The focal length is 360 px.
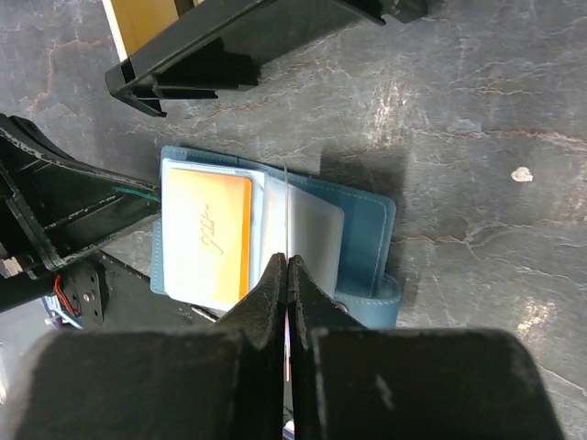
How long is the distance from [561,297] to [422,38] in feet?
0.403

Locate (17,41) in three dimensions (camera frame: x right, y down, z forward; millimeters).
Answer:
(-251, -164, 326)

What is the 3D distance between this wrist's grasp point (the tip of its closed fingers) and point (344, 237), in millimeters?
47

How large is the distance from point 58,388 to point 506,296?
174 mm

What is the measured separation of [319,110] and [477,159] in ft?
0.257

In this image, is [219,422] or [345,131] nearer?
[219,422]

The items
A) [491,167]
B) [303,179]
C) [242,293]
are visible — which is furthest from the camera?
[242,293]

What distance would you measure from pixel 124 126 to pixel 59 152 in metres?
0.053

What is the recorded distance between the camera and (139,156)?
273mm

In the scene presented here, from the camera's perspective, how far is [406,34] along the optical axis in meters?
0.153

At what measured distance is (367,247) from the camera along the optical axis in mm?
181

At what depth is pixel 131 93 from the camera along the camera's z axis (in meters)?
0.146

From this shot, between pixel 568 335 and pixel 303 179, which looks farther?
pixel 303 179

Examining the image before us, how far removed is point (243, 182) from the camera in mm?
203

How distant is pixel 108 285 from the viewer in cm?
35.0

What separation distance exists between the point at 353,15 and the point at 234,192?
0.108 meters

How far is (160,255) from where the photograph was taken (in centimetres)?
27.9

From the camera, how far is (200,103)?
0.226 m

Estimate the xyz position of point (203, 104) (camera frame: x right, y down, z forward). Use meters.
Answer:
(-0.056, -0.073, 0.225)

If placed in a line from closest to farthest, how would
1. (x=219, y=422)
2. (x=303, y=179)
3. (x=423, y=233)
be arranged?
(x=219, y=422) < (x=423, y=233) < (x=303, y=179)

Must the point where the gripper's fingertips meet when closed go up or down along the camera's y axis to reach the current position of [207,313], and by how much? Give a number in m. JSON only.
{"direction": "down", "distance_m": 0.054}

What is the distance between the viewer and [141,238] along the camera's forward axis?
30.1 cm

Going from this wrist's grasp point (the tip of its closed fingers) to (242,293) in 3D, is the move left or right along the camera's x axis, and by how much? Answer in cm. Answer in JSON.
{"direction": "left", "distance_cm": 2.8}

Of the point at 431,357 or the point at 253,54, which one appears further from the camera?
the point at 253,54

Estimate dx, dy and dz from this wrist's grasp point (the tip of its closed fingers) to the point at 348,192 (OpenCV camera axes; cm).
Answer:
(3.1, -3.2, 3.4)

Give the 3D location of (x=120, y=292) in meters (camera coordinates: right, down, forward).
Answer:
(-0.163, 0.068, 0.340)

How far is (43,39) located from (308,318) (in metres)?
0.355
